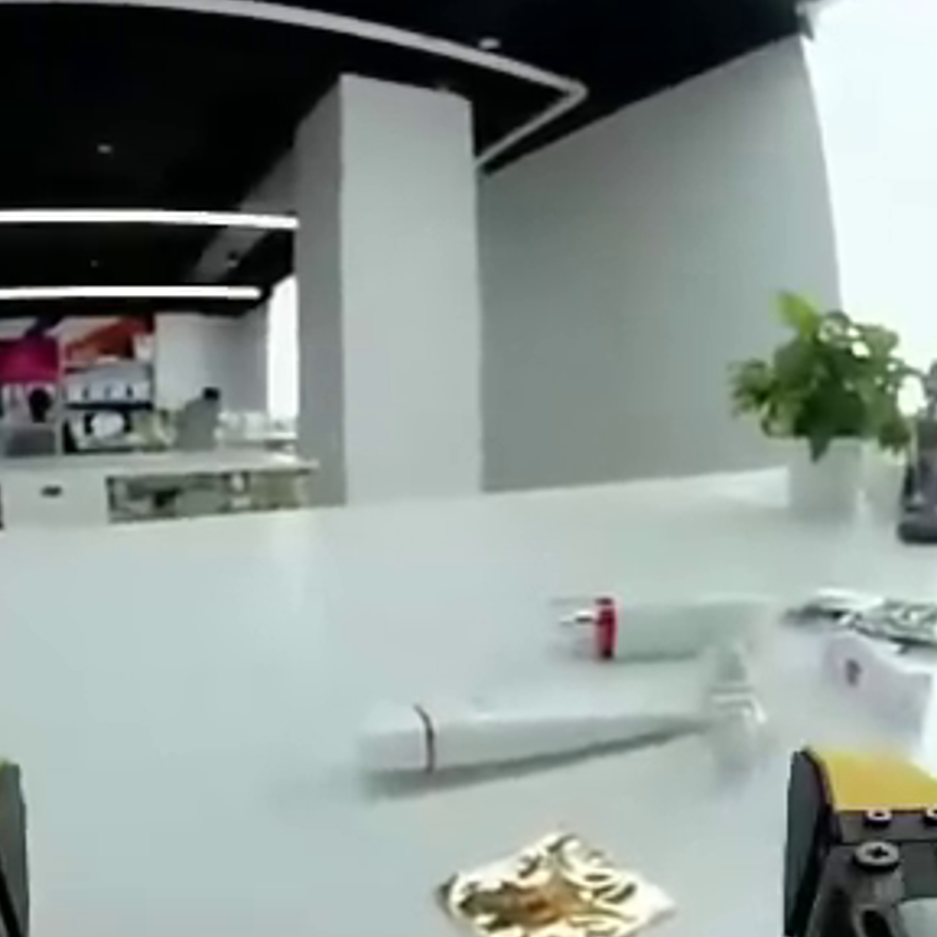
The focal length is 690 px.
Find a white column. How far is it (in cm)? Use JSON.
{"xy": [382, 154], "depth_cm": 308.9}
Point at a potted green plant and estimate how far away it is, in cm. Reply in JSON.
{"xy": [824, 395], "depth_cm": 95.1}
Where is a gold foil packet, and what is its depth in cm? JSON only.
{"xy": [548, 909], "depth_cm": 20.3}
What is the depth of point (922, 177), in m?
1.775
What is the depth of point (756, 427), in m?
2.600
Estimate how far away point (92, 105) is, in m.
3.205
